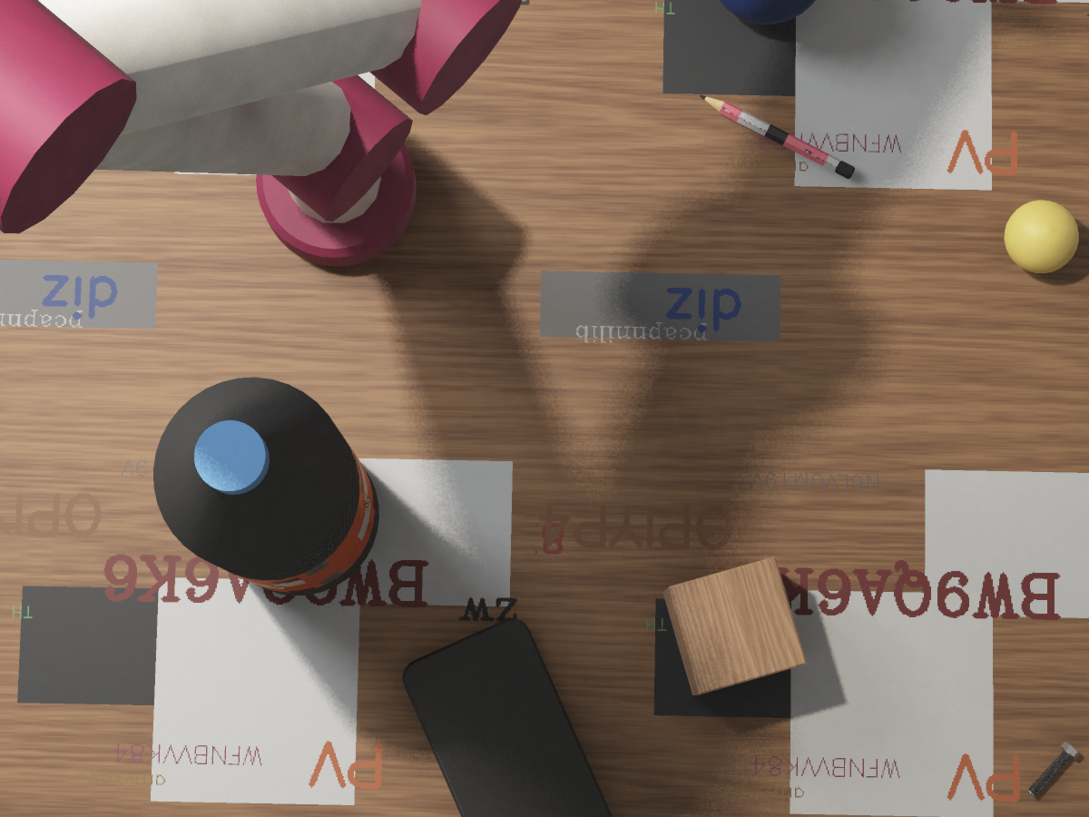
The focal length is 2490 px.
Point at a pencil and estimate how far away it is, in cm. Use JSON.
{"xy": [781, 137], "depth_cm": 137.7}
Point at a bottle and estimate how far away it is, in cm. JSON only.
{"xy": [266, 487], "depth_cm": 107.4}
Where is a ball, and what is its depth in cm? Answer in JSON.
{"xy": [1041, 236], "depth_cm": 133.8}
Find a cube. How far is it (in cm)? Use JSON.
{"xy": [734, 626], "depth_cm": 129.3}
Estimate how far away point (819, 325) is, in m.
1.371
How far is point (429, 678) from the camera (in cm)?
133.8
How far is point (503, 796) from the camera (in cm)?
133.1
